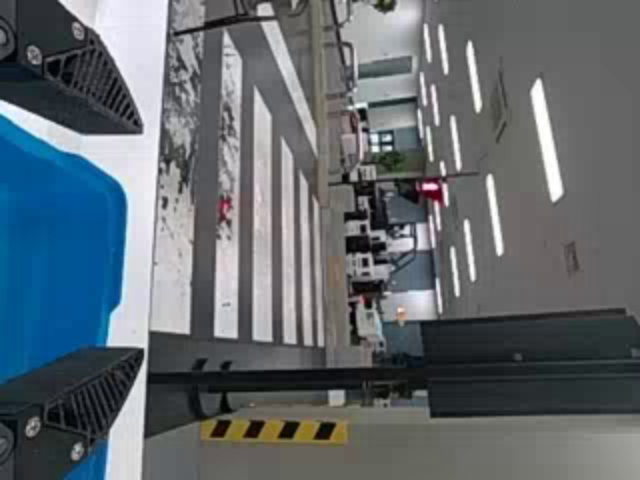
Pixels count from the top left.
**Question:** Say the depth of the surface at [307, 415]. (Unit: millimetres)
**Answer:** around 2430mm

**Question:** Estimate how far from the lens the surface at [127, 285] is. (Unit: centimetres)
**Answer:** around 53.0cm

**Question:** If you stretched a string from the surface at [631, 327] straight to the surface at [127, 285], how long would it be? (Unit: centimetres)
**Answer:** around 161.9cm

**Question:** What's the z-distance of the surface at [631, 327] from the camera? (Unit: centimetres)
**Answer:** around 150.0cm

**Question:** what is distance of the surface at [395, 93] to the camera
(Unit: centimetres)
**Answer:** around 647.2cm

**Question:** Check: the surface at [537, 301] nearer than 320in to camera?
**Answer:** yes

